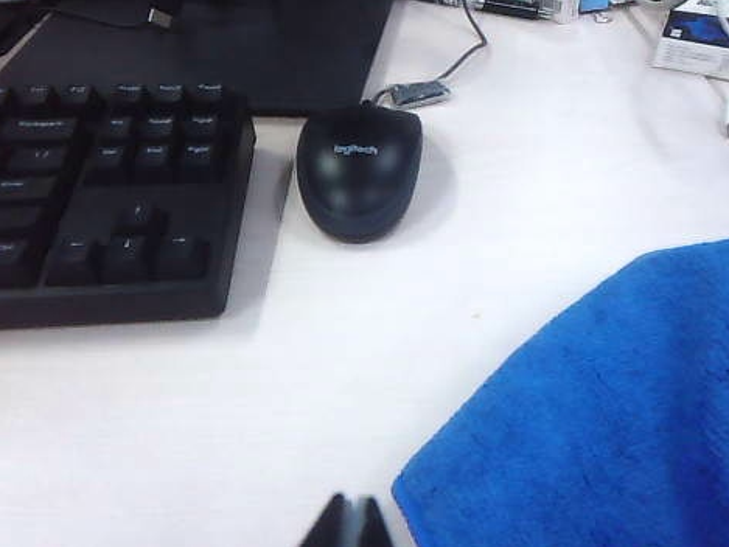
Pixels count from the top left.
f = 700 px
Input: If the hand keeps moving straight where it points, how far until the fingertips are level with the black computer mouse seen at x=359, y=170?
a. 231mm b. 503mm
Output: a.
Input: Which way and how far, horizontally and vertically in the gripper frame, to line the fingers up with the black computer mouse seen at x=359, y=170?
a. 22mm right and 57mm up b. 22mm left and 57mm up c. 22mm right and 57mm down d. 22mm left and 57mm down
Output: d.
